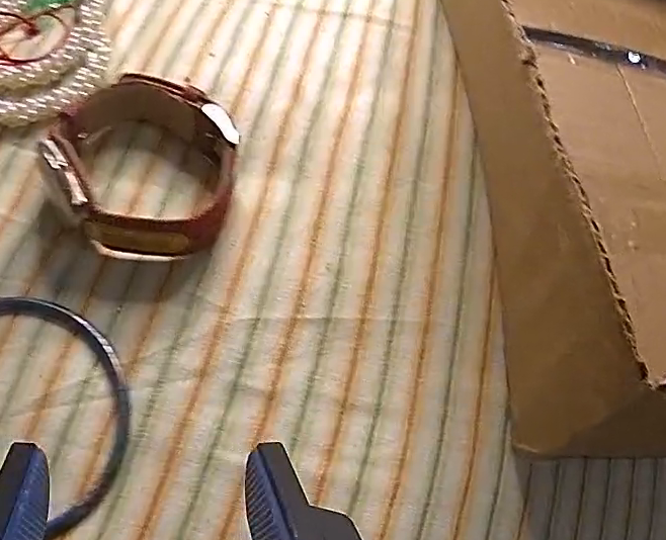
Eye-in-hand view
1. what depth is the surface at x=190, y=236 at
roughly 16.4 cm
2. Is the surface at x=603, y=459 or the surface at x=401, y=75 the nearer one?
the surface at x=603, y=459
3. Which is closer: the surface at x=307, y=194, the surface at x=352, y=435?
the surface at x=352, y=435
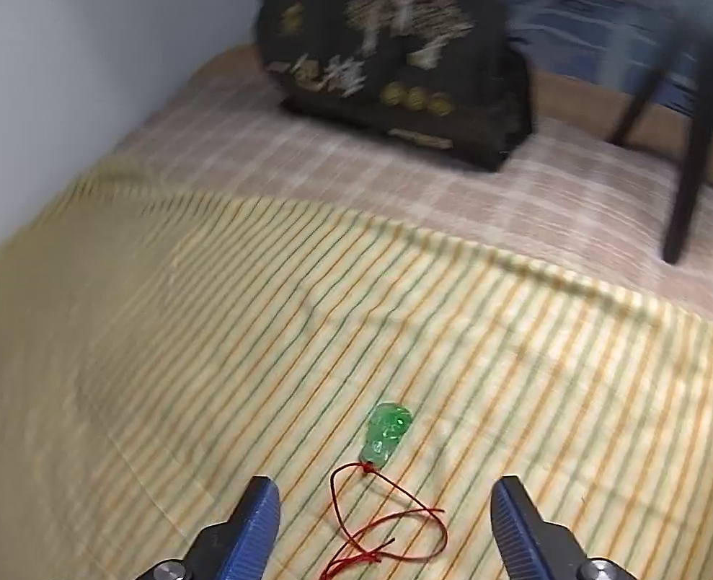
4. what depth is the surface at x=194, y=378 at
roughly 22.1 cm
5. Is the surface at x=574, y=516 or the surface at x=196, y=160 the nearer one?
the surface at x=574, y=516
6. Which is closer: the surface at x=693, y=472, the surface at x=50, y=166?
the surface at x=693, y=472
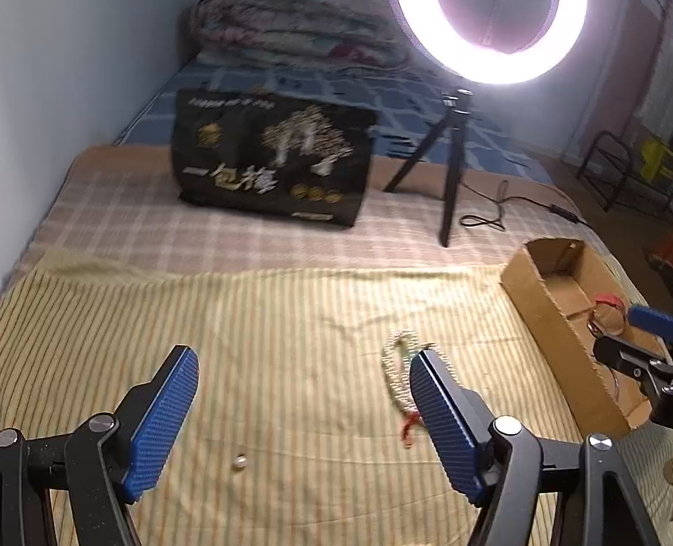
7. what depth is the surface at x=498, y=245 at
roughly 48.0 cm
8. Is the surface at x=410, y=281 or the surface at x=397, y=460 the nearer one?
the surface at x=397, y=460
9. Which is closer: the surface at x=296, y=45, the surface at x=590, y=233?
the surface at x=590, y=233
